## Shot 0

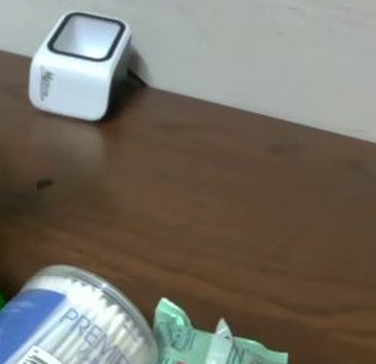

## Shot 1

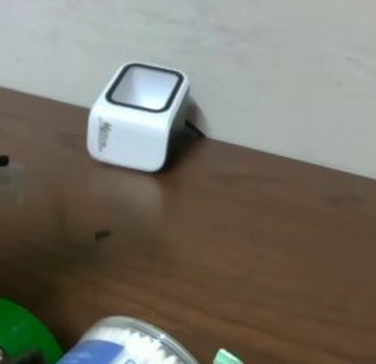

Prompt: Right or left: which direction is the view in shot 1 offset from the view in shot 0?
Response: Left

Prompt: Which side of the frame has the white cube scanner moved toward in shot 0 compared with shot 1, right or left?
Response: Left

